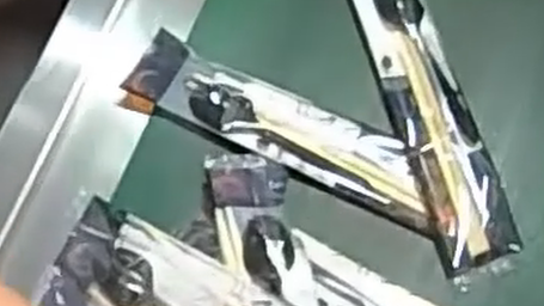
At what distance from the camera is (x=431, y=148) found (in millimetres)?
575

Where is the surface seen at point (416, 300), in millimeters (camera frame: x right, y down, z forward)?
(86, 88, 558)

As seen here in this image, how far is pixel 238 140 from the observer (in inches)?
22.97

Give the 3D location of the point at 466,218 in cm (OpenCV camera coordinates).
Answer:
(11.8, 3.9, 56.2)

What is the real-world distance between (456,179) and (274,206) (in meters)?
0.11

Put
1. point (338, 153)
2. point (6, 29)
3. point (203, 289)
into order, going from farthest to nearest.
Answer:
point (6, 29) → point (338, 153) → point (203, 289)

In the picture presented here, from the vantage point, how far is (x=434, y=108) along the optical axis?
57.9 cm

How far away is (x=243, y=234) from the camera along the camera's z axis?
1.835ft

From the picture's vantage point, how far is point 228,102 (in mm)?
587

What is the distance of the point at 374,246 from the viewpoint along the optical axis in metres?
0.57

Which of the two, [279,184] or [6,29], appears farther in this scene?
[6,29]

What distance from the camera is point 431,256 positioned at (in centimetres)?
56.7

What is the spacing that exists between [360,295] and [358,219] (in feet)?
0.16

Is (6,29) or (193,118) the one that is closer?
(193,118)

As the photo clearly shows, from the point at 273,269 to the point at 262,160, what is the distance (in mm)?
72

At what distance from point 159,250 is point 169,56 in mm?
128

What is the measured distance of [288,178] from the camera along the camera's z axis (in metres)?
0.58

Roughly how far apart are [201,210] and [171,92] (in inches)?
3.06

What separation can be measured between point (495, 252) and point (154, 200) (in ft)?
0.69

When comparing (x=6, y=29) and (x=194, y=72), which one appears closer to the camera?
(x=194, y=72)

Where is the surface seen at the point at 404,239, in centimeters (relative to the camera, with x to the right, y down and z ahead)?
(8.1, 5.3, 57.0)

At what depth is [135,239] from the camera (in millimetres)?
547

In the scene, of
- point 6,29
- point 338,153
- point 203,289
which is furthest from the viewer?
point 6,29
